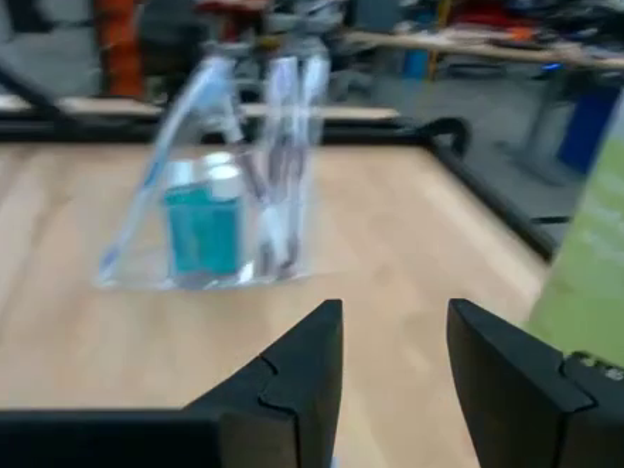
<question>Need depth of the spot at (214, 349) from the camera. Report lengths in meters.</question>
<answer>0.337 meters, roughly.</answer>
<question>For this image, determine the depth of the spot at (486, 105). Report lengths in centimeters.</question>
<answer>It's roughly 414.3 centimeters from the lens.</answer>
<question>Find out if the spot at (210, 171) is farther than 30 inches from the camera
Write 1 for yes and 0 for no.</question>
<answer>0</answer>
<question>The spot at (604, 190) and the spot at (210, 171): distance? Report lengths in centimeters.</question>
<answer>roughly 28.2 centimeters</answer>
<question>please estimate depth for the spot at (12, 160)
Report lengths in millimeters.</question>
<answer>555 millimeters, roughly.</answer>
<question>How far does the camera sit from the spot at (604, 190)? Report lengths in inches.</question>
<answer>Its depth is about 10.3 inches.</answer>
